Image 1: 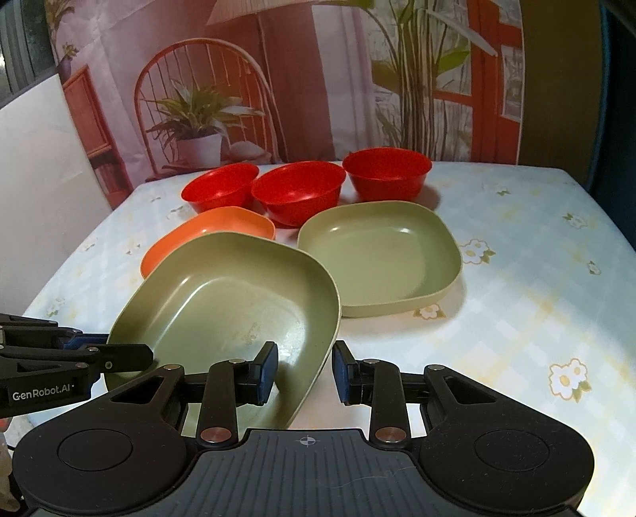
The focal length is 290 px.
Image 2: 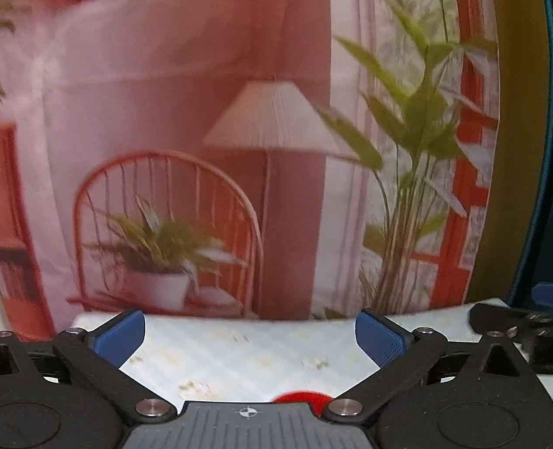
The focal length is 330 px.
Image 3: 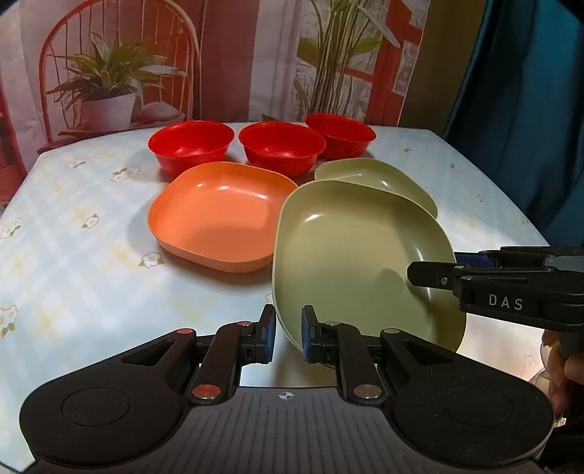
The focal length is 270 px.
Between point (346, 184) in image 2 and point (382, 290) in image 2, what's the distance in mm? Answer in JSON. {"answer_mm": 240}
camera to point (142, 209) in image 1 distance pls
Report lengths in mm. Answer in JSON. {"answer_mm": 519}
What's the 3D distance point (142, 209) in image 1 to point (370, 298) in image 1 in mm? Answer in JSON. {"answer_mm": 484}
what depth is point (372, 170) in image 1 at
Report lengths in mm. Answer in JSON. {"answer_mm": 398}
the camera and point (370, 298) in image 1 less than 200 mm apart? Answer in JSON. {"answer": false}
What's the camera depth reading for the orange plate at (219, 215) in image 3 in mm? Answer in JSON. {"answer_mm": 278}
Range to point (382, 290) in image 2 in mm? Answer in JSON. {"answer_mm": 648}
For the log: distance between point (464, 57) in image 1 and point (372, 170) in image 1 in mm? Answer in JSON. {"answer_mm": 304}
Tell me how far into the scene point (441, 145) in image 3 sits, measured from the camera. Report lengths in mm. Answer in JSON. {"answer_mm": 538}
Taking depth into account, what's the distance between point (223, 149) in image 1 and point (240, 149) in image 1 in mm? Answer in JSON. {"answer_mm": 47}
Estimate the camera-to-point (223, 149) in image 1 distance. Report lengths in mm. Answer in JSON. {"answer_mm": 652}
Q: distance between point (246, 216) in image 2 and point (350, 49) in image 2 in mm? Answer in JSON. {"answer_mm": 354}
